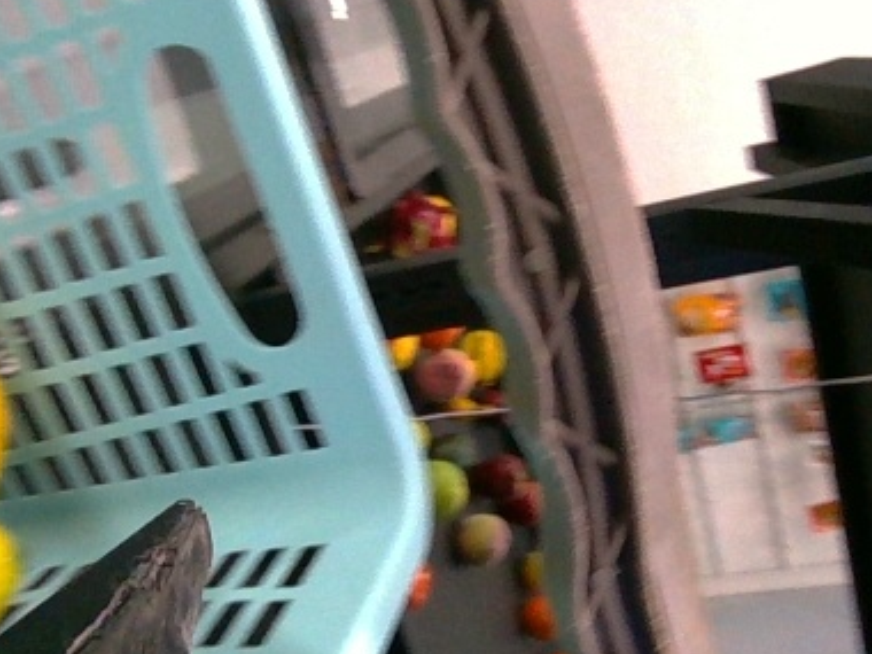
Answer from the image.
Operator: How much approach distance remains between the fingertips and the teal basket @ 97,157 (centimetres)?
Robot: 22.7cm forward.
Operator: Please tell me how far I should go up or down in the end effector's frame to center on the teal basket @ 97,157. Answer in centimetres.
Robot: 3.0cm down.
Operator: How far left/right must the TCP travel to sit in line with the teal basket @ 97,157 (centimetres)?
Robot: 14.3cm to the left.
